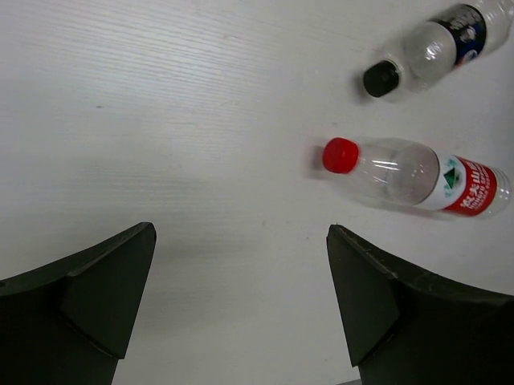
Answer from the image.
Going 24 centimetres along the direction the fingers point: short of the bottle at column 398, row 172 still? True or false?
false
Please say if the bottle at column 398, row 172 is on the left or right of the tool. Tell me briefly.
It's right for the bottle at column 398, row 172.
